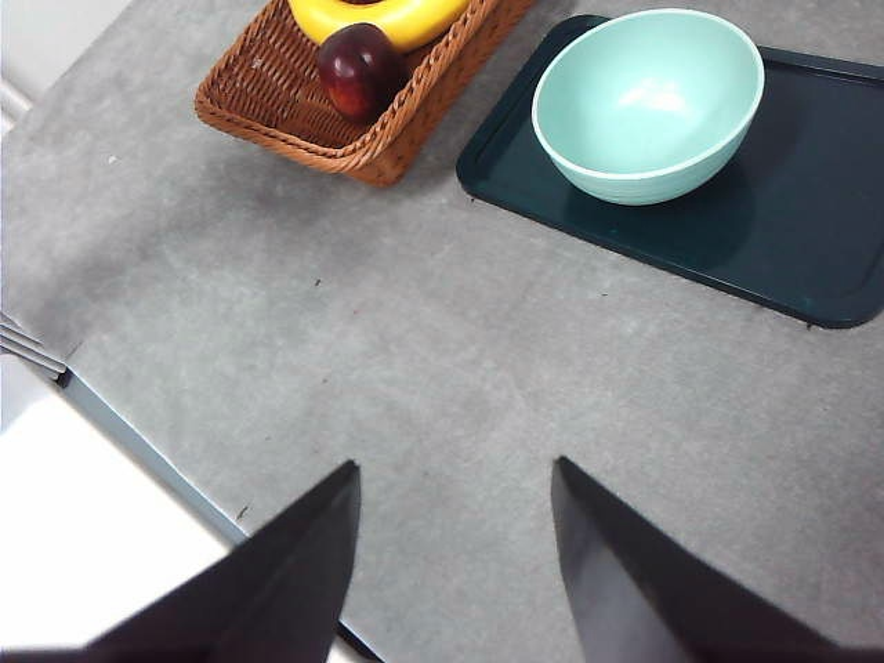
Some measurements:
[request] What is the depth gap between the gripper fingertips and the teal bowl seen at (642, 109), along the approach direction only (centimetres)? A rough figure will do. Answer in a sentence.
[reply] The remaining forward travel before the fingers are even with the teal bowl seen at (642, 109) is 31 centimetres.
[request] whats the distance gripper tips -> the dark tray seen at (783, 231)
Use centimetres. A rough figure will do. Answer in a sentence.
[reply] The gap from the gripper tips to the dark tray seen at (783, 231) is around 29 centimetres.
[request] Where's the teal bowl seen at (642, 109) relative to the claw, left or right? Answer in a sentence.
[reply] From the hand's current position, the teal bowl seen at (642, 109) is to the right.
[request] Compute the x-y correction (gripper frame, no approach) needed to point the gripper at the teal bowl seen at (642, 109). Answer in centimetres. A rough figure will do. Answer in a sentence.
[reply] In the gripper's frame, pointing the fingers straight at the teal bowl seen at (642, 109) calls for a shift of 12 centimetres to the right and 6 centimetres up.
